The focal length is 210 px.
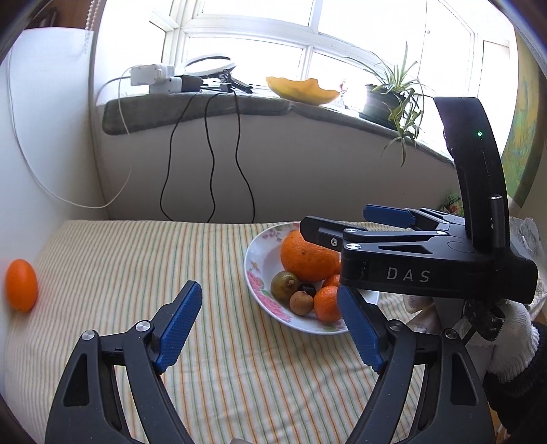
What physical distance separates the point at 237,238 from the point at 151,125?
30.0 cm

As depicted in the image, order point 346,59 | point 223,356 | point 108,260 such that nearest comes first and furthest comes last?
point 223,356
point 108,260
point 346,59

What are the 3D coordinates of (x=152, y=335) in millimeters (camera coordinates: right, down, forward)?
(-48, 44, 68)

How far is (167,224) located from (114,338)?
0.889ft

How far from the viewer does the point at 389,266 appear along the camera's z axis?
84 mm

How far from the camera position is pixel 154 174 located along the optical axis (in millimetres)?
405

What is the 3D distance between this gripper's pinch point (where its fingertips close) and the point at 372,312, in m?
0.07

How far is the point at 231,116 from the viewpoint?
372mm

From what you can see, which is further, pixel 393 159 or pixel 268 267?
pixel 393 159

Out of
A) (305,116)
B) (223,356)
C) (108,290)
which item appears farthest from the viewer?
(305,116)

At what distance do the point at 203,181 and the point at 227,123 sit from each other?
13.7cm

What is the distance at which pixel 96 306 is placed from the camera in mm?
177

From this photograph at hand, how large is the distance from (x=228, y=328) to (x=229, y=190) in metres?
0.34

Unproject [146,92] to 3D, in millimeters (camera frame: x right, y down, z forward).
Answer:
(-283, -312, 350)

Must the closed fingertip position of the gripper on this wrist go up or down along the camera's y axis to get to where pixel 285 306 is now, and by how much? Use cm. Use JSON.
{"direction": "down", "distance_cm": 5.2}

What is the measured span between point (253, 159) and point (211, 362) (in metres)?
0.39

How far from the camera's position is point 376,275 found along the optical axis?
0.09 m

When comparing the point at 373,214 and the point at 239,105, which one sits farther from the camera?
the point at 239,105

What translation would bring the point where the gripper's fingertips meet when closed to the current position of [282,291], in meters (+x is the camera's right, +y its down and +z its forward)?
(0.014, 0.035, 0.089)

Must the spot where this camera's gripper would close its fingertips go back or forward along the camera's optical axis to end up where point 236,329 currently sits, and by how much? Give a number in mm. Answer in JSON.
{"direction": "forward", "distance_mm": 74}

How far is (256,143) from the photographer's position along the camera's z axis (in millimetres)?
420

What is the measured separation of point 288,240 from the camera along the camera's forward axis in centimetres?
25.3

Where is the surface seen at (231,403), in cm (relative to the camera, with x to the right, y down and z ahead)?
(-3.4, 15.9, 13.8)

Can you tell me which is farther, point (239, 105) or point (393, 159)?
point (393, 159)

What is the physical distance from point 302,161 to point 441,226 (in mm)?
394

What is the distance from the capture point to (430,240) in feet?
0.28

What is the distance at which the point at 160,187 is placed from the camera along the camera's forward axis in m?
0.42
